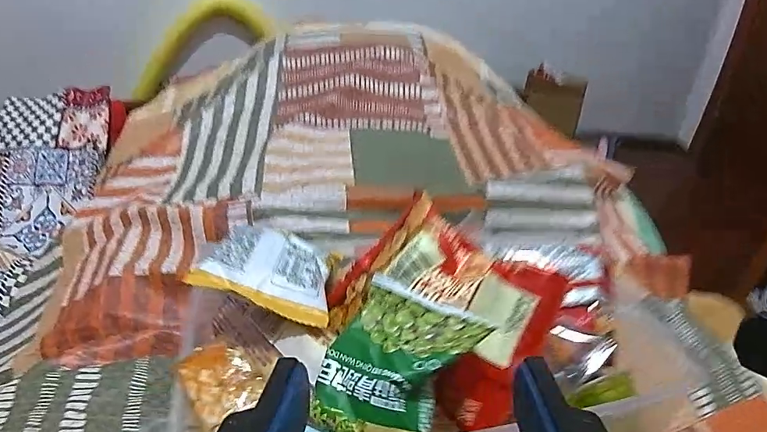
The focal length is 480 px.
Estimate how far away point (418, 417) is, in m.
0.167
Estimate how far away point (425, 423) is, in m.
0.167
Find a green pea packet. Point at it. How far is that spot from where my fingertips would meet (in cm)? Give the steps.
Where the fingertips would meet: at (413, 372), depth ≈ 13.1 cm
Green pea packet: at (371, 411), depth ≈ 16.5 cm
Forward = object depth − fingertip depth = 16.5 − 13.1 = 3.4 cm
Right of the fingertips ≈ -1.5 cm
Down from the fingertips ≈ 2.4 cm
Straight-line distance = √(forward² + right² + down²) = √(3.4² + (-1.5)² + 2.4²) = 4.4 cm
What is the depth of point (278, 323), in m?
0.209
